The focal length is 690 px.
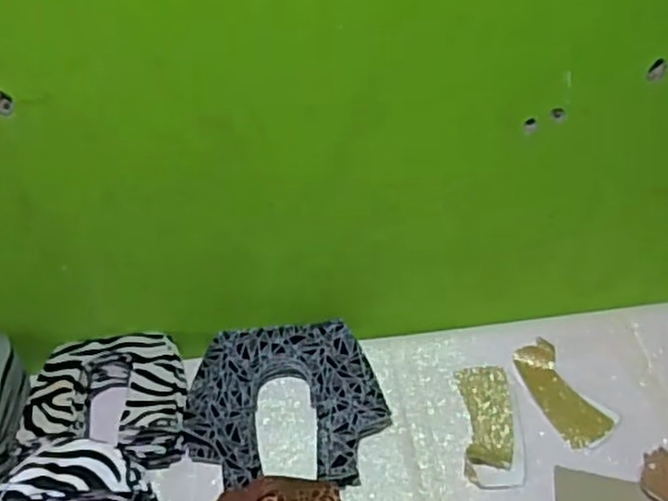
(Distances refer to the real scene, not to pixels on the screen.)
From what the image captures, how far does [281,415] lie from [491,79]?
40.0cm

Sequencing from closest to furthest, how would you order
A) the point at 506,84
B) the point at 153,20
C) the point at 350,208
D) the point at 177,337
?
the point at 153,20, the point at 506,84, the point at 350,208, the point at 177,337

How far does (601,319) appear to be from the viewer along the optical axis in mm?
798

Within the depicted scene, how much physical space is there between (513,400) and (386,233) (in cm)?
22.1

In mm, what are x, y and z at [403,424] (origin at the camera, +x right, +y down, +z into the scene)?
(72, 180, 719)

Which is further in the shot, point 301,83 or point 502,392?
point 502,392

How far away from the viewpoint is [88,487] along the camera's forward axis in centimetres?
60.1

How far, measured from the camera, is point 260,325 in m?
0.782

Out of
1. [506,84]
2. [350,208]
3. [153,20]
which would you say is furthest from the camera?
[350,208]

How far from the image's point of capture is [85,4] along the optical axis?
1.753 ft

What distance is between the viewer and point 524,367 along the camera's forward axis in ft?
2.491

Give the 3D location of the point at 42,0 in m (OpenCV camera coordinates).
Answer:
(-0.224, -0.191, 0.530)

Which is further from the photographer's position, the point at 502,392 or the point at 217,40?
the point at 502,392

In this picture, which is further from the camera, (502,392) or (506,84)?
(502,392)

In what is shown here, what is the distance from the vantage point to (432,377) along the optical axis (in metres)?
0.758

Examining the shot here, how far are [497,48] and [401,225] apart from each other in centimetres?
19.8

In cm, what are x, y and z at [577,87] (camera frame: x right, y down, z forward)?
(21.7, -14.5, 62.0)

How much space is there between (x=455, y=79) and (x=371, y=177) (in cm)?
12.2

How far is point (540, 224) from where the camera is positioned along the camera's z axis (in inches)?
28.40

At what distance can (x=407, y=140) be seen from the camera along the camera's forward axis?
646mm

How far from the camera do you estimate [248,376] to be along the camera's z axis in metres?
0.739

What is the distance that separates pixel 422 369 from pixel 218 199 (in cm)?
29.3

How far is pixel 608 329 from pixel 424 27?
418mm
